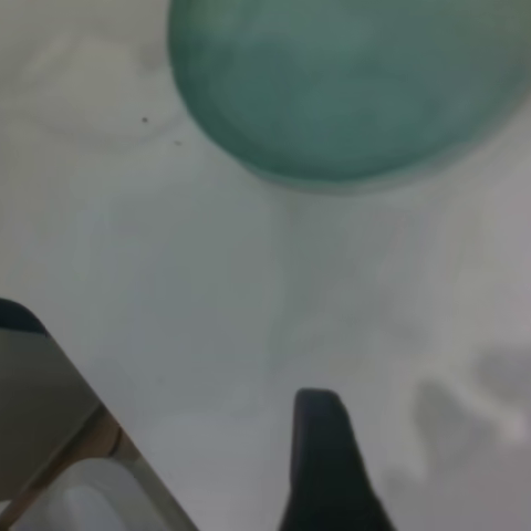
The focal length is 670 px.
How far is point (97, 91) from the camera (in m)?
0.430
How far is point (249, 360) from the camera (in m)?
0.356
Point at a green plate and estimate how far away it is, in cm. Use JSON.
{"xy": [343, 87], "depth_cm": 36.0}
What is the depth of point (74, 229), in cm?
41.7
